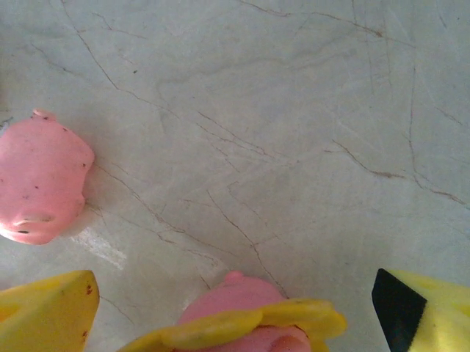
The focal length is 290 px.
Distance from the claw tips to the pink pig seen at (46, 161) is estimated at 0.08 meters.
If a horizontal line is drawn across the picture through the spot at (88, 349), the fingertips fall above it.
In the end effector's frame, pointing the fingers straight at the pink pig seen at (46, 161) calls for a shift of 0.06 meters left and 0.03 meters up.
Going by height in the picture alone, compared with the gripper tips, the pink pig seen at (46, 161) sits higher.
